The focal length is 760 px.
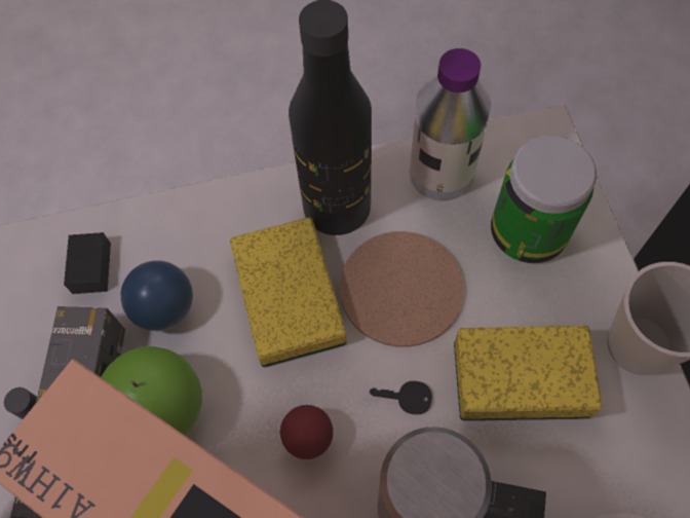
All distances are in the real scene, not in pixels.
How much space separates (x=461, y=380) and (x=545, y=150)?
18.3 cm

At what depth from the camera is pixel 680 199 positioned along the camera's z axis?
0.991m

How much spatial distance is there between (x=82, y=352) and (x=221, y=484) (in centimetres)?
31.2

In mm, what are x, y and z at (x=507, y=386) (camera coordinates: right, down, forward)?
(120, 94, 561)

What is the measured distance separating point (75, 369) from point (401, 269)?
363 millimetres

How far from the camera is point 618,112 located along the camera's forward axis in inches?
58.96

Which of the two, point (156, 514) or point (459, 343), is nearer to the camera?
point (156, 514)

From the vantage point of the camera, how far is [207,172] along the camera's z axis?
1.465 m

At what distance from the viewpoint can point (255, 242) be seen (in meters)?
0.624

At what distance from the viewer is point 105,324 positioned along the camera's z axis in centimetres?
57.4

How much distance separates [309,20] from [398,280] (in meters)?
0.246

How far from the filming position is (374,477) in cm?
56.7

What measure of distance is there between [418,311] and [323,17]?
0.258 meters

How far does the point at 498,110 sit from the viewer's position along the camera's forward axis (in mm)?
1507

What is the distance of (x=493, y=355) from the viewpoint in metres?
0.572

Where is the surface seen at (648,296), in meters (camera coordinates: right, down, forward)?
(0.232, 0.029, 0.583)

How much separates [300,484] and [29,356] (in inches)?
9.73

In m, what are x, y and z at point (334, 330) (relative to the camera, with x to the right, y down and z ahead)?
(-0.008, 0.056, 0.590)

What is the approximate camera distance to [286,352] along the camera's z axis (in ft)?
1.921
